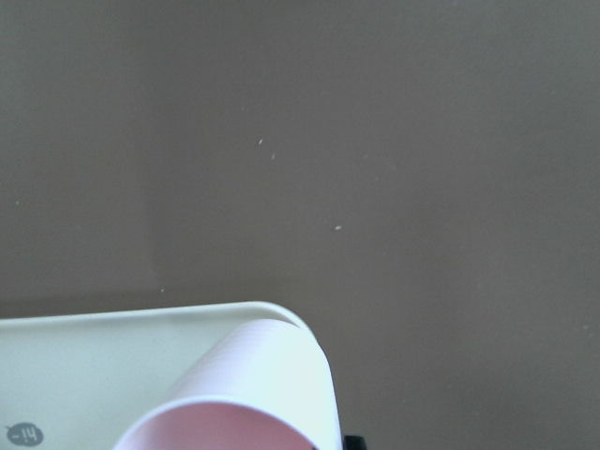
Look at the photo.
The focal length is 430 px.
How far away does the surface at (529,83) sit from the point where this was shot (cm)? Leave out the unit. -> 20.1
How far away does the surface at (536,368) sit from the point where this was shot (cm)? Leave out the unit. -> 21.0
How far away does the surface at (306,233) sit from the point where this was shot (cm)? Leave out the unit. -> 22.9
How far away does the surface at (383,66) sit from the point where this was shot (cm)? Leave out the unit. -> 21.4
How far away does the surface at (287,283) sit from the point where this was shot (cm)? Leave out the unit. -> 23.3
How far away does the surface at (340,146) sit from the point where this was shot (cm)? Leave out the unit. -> 22.2
